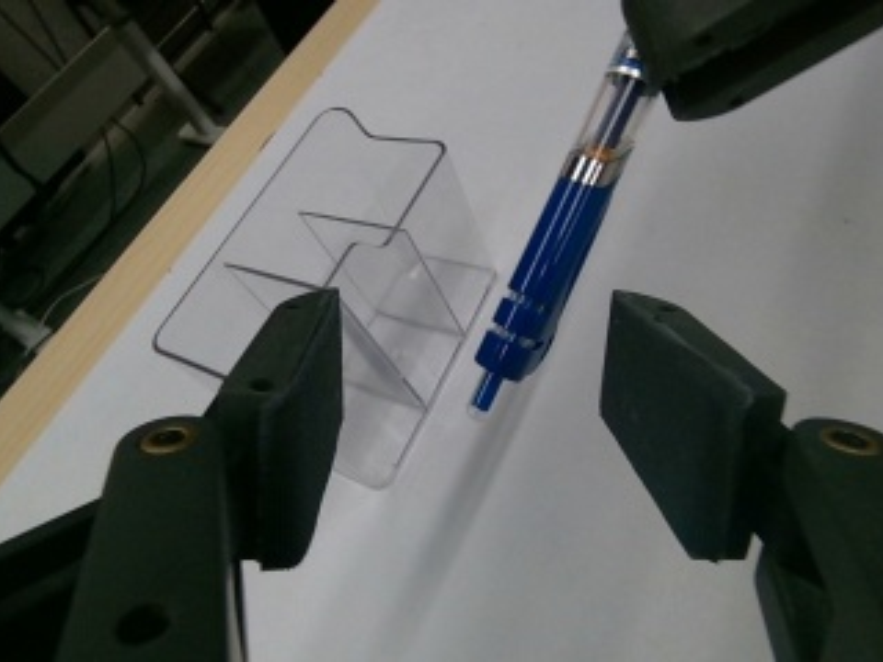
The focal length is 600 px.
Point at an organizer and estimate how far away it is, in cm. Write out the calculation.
Position in the image: (357, 224)
Endpoints: (245, 210), (456, 351)
Apparent size = sqrt((456 - 245)^2 + (351 - 210)^2) = 254 px
Physical size: about 11.5 cm
Depth = focal length * physical size / apparent size = 600 * 11.5 / 254 = 27.2 cm
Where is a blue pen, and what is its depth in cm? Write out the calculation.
Position in the image: (520, 337)
Endpoints: (542, 218), (592, 241)
Apparent size = sqrt((592 - 542)^2 + (241 - 218)^2) = 55 px
Physical size: about 1.2 cm
Depth = focal length * physical size / apparent size = 600 * 1.2 / 55 = 13.1 cm
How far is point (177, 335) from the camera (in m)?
0.225
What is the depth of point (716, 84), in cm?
11.6
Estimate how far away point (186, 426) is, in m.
0.074
